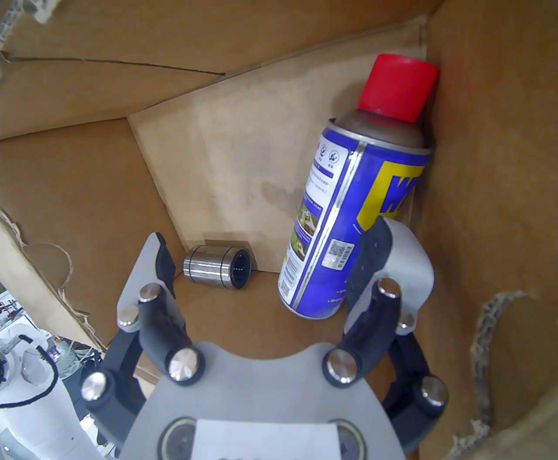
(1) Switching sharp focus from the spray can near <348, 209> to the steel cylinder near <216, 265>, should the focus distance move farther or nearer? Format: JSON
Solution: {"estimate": "farther"}
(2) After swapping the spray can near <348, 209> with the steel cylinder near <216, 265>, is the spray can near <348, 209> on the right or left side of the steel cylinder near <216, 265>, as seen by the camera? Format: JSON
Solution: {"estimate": "left"}
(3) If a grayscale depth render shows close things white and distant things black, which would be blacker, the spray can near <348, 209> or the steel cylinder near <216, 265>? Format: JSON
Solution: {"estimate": "the steel cylinder"}
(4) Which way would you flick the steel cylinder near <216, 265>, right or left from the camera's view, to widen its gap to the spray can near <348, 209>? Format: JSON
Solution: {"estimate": "left"}
